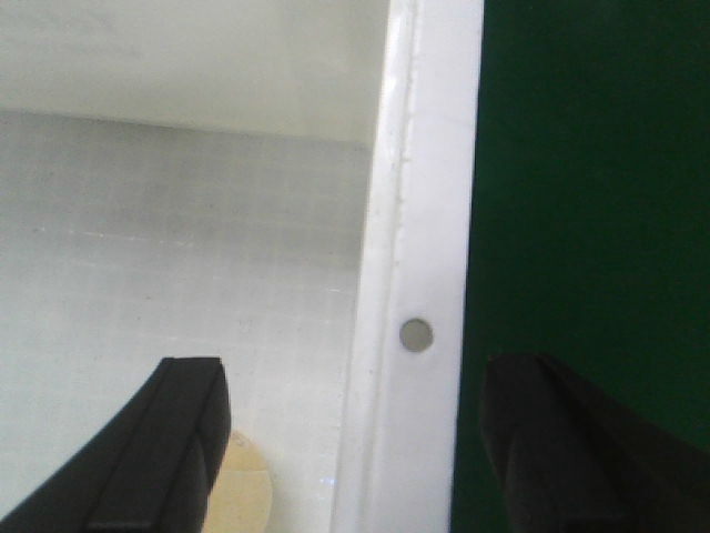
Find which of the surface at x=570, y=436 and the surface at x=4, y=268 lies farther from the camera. In this photo, of the surface at x=570, y=436 and the surface at x=4, y=268, the more distant one is the surface at x=4, y=268.
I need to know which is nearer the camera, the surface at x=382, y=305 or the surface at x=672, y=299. In the comparison between the surface at x=382, y=305 and the surface at x=672, y=299, the closer to the camera is the surface at x=382, y=305.
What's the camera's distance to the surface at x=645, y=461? The estimated depth of the surface at x=645, y=461 from the camera is 7.5 cm.
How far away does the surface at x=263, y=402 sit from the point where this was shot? From the lens, the surface at x=263, y=402 is about 30.3 cm away.
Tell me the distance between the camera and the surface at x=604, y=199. In camera coordinates, the surface at x=604, y=199 has a depth of 36.0 cm.
